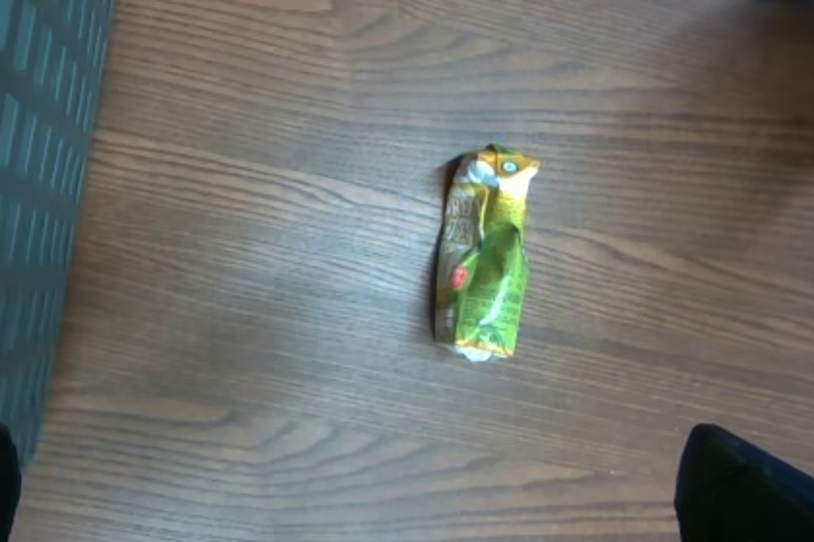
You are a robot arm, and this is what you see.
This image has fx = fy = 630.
Question: How wide is the green snack packet @ (480,261), for grasping purposes in cm? Answer in JSON.
Answer: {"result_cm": 5.6}

Question: How long is the green snack packet @ (480,261) in reality in cm? Answer in JSON.
Answer: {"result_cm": 13.7}

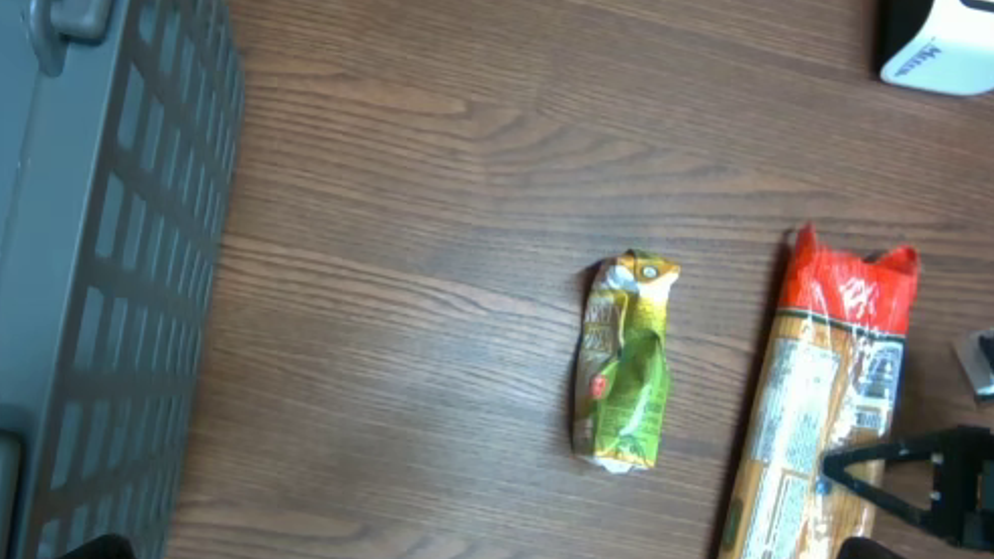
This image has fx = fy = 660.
Question: How wide is the packet @ (622,371), for grasping purposes in cm? Answer in JSON.
Answer: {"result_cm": 5.5}

Question: How long is the packet @ (622,371) in reality in cm? Answer in JSON.
Answer: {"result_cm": 13.5}

